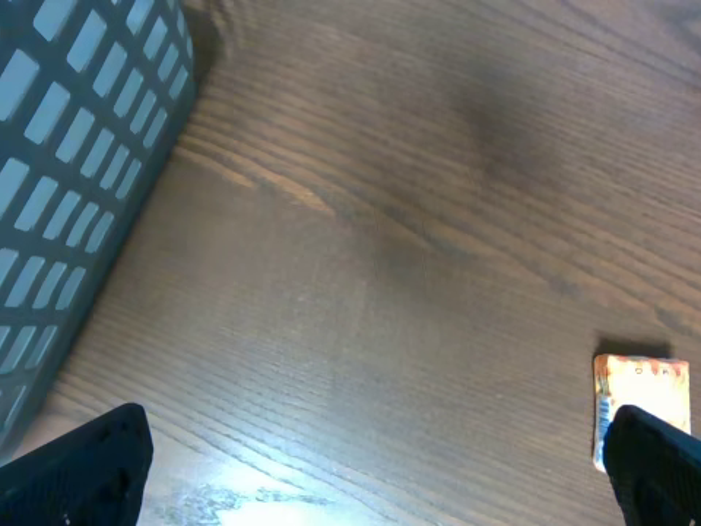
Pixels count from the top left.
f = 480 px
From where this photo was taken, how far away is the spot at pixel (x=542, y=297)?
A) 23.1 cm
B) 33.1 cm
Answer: B
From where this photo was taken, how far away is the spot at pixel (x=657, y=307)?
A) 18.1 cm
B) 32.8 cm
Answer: B
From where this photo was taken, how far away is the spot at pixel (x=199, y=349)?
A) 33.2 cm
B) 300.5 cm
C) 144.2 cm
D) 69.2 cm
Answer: A
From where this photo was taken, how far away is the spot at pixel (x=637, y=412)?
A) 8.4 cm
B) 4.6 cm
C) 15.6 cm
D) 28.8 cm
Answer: A
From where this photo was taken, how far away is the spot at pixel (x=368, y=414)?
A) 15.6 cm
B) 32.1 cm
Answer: B
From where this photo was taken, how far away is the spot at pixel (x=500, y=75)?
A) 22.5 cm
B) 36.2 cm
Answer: B
